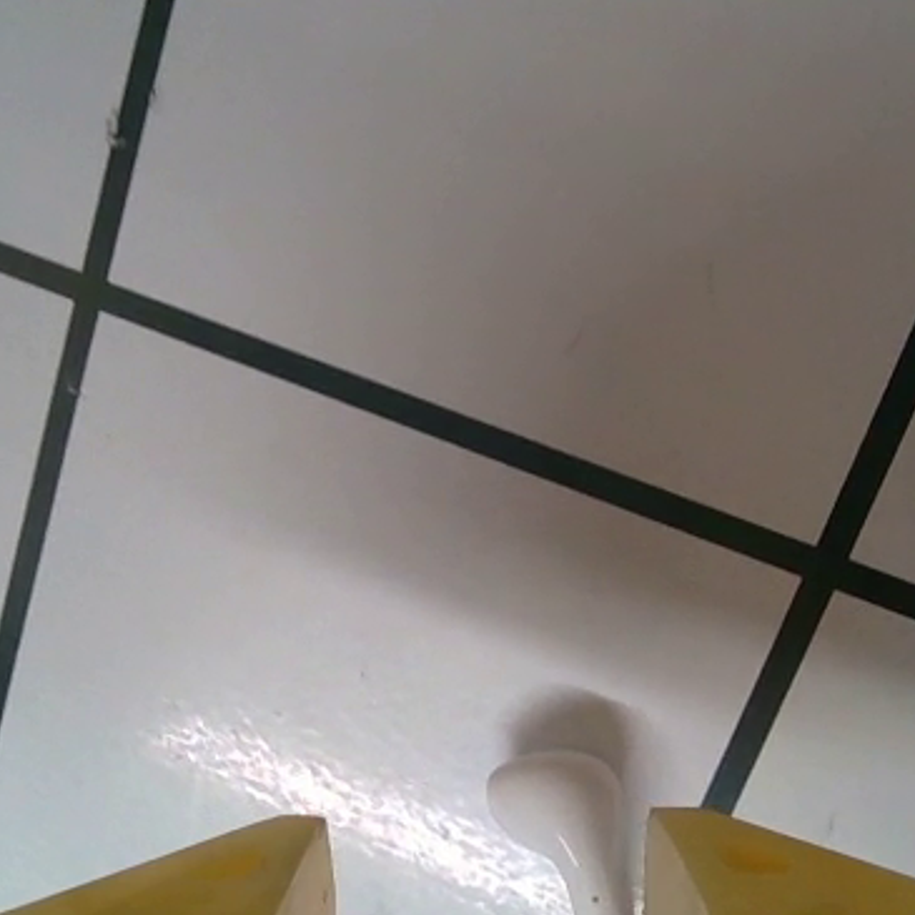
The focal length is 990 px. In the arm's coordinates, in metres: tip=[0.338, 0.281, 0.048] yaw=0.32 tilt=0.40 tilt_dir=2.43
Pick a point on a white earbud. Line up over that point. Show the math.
White earbud: pixel (552, 800)
Going straight down, the gripper lands at: (543, 731)
Error right in the picture ≈ 0.001 m
Error up in the picture ≈ -0.009 m
Picture right, in the arm's axes = (cos(yaw), sin(yaw)) = (cos(0.32), sin(0.32)) = (0.949, 0.315)
Picture up, in the arm's axes = (-sin(yaw), cos(yaw)) = (-0.315, 0.949)
Move = error right × picture right + error up × picture up = 0.001 × (0.949, 0.315) + (-0.009) × (-0.315, 0.949) = (0.004, -0.008) m
Target = tip + move = (0.338, 0.281) + (0.004, -0.008) = (0.342, 0.273) m
Distance to move = √(0.004² + (-0.008)²) = 0.009 m
Lined up to begin with (within 0.02 m)? 0.009 < 0.02, so yes
